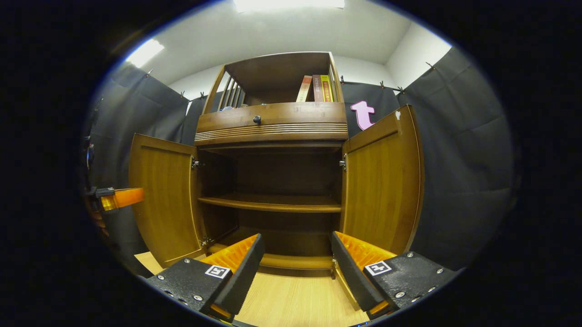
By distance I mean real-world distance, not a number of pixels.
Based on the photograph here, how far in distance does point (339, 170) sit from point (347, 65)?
189.3 cm

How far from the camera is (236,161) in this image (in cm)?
82.4

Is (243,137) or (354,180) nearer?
(354,180)

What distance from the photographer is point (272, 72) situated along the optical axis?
67.9cm

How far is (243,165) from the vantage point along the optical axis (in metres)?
0.819

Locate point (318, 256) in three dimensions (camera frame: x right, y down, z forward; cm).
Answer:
(11.5, 44.0, 50.9)

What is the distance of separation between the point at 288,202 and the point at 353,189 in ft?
0.885

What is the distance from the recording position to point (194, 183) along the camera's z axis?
0.474 meters

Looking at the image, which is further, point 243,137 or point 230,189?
point 230,189

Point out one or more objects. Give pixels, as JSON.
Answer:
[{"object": "pale wooden floor", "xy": [295, 304]}]

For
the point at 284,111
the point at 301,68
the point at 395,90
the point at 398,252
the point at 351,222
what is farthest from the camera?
the point at 395,90

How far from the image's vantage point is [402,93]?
0.887m

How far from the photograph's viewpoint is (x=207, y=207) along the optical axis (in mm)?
539

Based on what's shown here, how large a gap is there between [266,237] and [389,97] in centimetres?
151.4

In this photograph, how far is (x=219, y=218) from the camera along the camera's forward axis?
24.41 inches

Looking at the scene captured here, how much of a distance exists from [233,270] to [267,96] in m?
1.035

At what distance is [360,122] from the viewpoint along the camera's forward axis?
0.903 m

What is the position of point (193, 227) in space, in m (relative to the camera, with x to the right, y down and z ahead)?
(-0.389, 0.269, 0.428)
